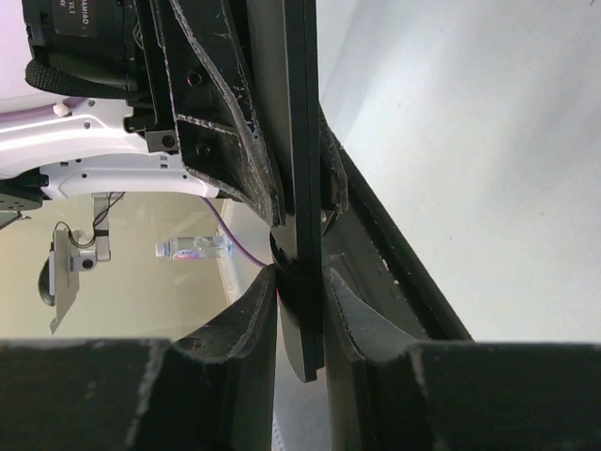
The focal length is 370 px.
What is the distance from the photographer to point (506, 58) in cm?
27.9

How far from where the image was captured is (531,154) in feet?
0.867

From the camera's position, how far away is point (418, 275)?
37.9 centimetres

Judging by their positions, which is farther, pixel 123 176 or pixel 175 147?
pixel 123 176

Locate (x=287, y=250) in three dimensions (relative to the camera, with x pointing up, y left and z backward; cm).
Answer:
(-0.8, 0.6, -12.8)

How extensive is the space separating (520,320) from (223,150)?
0.252 m

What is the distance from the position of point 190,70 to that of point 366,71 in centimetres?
33.3

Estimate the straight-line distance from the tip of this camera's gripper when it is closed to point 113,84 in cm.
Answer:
16.9

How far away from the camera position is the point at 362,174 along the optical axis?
451 mm

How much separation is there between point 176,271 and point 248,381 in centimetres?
119.9

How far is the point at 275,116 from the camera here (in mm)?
110

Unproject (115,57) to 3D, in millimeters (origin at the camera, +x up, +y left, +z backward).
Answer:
(97, 108, -207)

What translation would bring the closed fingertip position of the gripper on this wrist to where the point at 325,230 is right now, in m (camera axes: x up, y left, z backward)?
(0.013, -0.030, -0.366)

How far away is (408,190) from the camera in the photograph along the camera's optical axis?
1.244ft

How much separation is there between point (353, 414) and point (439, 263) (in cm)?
30.6

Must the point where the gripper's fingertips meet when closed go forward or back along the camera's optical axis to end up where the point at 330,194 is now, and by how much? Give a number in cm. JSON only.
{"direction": "back", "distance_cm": 3.2}

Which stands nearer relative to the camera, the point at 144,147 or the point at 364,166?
the point at 144,147

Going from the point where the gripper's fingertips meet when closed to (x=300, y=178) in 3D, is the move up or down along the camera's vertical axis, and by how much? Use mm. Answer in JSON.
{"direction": "up", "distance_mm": 32}

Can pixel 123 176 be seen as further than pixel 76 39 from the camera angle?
Yes

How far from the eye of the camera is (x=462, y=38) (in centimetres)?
31.5

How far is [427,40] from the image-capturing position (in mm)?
350

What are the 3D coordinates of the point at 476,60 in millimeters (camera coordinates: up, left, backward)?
(139, -143, -303)

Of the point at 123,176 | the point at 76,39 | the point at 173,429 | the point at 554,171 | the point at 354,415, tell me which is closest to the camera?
the point at 173,429

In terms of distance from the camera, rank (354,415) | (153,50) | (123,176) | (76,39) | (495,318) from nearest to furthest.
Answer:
(354,415)
(153,50)
(76,39)
(495,318)
(123,176)

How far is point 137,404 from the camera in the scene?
1.23 inches

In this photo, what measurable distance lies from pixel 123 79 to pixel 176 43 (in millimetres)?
90

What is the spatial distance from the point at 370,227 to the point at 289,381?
36.0 centimetres
